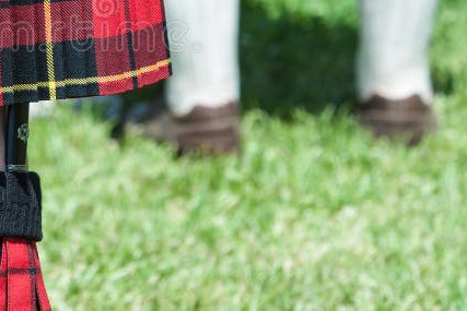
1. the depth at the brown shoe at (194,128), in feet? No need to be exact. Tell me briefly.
Along the camera's viewing axis, the brown shoe at (194,128) is 7 ft out.
